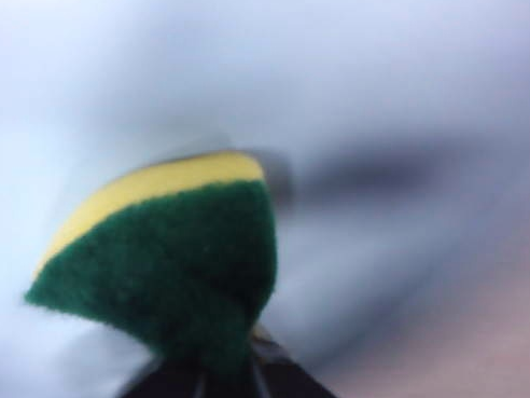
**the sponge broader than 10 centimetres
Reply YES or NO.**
NO

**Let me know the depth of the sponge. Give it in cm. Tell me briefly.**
That's 12.6 centimetres.

